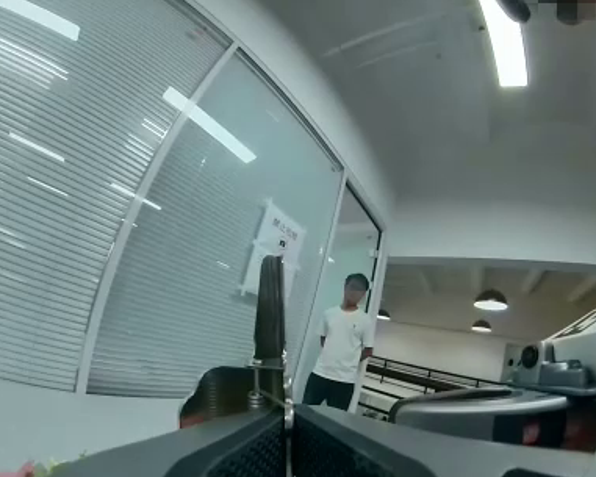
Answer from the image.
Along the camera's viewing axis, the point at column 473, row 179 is 239 centimeters out.
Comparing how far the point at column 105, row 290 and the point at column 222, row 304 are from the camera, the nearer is the point at column 105, row 290.
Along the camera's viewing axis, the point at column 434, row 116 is 211 centimeters out.
